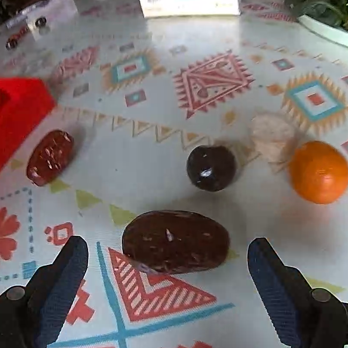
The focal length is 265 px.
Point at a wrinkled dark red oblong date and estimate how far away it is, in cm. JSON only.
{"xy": [175, 241], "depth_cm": 11.3}
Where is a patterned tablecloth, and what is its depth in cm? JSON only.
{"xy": [214, 347], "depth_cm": 10.4}
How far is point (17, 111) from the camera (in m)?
0.211
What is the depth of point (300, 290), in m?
0.072
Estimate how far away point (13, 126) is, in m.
0.212
